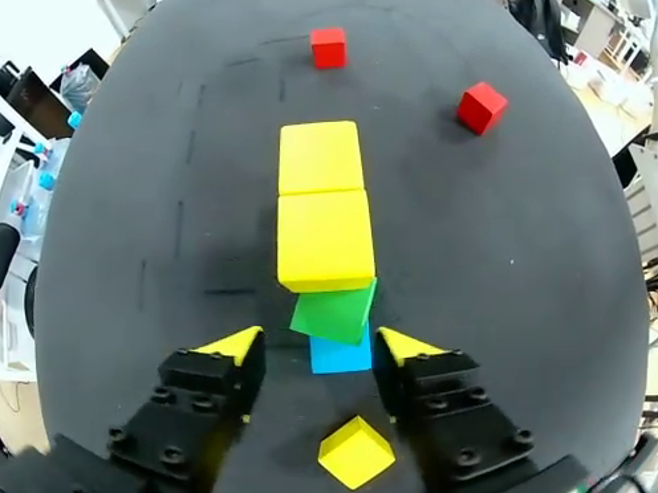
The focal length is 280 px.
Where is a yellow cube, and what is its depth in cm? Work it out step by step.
Position in the image: (324, 227)
Endpoints: (278, 245), (372, 239)
Size in the image = √((372 - 278)² + (245 - 239)²) = 94 px
Physical size ≈ 3.0 cm
Distance from the camera = focal length · physical size / size in the image = 280 · 3.0 / 94 = 8.9 cm
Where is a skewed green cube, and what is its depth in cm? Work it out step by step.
Position in the image: (333, 316)
Endpoints: (298, 297), (368, 314)
Size in the image = √((368 - 298)² + (314 - 297)²) = 72 px
Physical size ≈ 2.9 cm
Distance from the camera = focal length · physical size / size in the image = 280 · 2.9 / 72 = 11.3 cm
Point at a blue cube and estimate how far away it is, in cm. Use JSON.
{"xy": [329, 355], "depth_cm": 12.9}
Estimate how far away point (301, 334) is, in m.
0.163
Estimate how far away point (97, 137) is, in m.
0.245
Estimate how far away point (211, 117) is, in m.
0.230
